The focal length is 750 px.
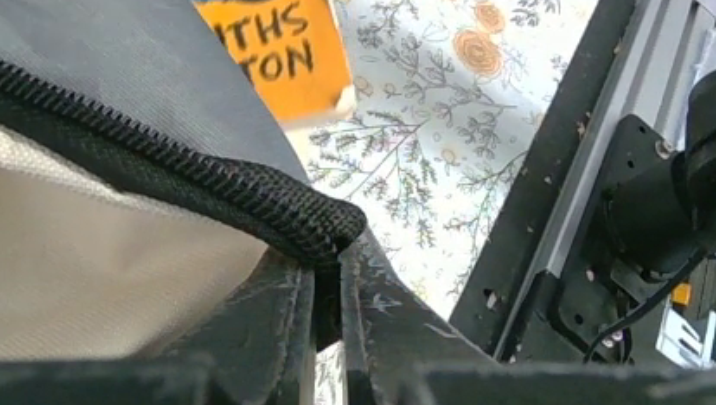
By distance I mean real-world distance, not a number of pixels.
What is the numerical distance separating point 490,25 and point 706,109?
171 mm

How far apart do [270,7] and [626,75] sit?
0.419m

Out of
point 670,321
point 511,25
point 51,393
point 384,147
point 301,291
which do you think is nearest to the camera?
point 51,393

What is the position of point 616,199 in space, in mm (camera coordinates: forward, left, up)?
(475, -164, 2)

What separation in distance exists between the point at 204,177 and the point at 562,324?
35.7 cm

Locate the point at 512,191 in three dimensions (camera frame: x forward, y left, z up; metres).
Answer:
(0.483, -0.099, 0.008)

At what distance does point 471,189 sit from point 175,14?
1.089ft

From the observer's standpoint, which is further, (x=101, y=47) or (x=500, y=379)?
(x=101, y=47)

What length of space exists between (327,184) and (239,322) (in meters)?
0.315

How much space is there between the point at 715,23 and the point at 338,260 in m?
0.683

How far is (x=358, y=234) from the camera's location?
129 millimetres

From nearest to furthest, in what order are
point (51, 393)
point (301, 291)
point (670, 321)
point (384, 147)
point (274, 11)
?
point (51, 393) → point (301, 291) → point (274, 11) → point (384, 147) → point (670, 321)

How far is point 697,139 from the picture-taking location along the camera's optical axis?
40.9 cm

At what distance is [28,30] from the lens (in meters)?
0.127

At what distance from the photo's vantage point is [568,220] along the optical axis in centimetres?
47.9

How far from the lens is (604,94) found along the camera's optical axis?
0.568 m

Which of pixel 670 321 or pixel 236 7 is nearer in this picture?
pixel 236 7

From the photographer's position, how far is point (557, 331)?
0.435 meters

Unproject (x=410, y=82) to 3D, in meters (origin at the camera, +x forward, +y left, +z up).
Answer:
(0.468, -0.033, 0.077)

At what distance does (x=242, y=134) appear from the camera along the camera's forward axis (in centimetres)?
12.6

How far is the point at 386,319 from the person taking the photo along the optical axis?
3.66 inches

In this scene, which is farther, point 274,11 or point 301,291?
point 274,11

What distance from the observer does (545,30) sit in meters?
0.558
